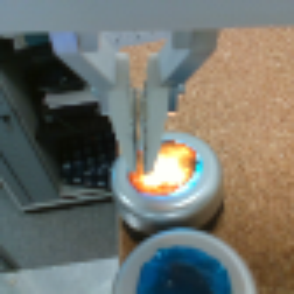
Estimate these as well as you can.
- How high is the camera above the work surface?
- 8.1 inches
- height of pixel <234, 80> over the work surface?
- 0.0 inches
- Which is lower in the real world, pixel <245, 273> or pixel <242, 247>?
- pixel <242, 247>
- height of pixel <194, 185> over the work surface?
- 1.6 inches
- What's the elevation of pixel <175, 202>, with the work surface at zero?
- 1.6 inches
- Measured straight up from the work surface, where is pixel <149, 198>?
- 1.6 inches
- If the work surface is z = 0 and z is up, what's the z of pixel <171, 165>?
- 1.6 inches
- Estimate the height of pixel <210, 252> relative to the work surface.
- 1.4 inches
